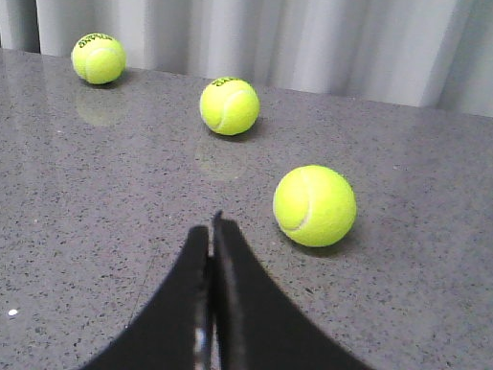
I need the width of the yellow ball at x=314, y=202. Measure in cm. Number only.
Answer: 6.5
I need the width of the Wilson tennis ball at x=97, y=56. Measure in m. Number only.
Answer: 0.069
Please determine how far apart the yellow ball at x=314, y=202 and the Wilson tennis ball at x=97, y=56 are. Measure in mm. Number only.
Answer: 353
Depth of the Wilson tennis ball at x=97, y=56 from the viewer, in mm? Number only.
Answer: 598
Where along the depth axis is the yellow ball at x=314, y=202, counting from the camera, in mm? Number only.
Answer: 369
